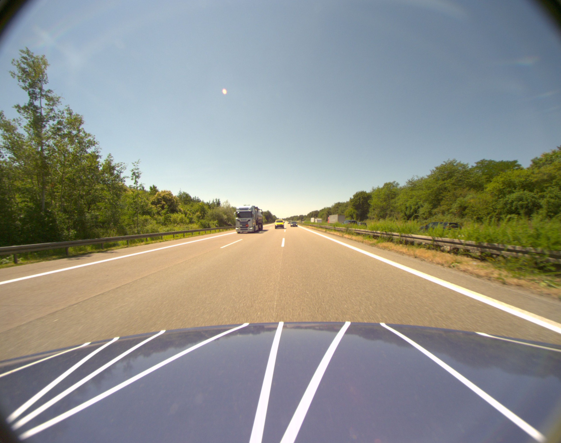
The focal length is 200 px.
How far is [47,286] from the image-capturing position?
18.1 ft

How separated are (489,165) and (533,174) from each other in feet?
69.3

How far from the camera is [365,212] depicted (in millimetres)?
73315

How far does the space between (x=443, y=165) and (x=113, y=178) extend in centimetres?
5473

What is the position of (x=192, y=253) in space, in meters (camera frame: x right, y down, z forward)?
(-4.98, 1.65, 10.98)

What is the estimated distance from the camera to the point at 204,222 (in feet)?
120

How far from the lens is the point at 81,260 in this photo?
939 centimetres

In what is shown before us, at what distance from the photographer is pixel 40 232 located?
11.7 meters

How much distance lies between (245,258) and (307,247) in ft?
13.8

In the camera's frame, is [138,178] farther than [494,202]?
No

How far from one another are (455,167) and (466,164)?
2151 mm

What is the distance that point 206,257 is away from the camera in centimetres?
959

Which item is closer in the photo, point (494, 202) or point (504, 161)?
point (494, 202)

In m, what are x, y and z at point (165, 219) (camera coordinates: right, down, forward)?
(-19.90, -0.70, 33.70)

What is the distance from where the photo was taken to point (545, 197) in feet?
73.8

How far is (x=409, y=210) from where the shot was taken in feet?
147

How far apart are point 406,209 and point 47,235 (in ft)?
186

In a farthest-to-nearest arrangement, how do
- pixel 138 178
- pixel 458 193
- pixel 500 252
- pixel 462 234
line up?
pixel 458 193 > pixel 138 178 > pixel 462 234 > pixel 500 252

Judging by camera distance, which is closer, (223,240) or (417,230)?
(417,230)

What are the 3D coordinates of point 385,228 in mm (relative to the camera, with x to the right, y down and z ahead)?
(6619, 313, 12584)

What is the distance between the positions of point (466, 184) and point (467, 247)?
141ft

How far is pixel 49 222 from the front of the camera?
12.4 m

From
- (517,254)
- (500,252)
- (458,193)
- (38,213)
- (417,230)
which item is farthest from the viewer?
(458,193)
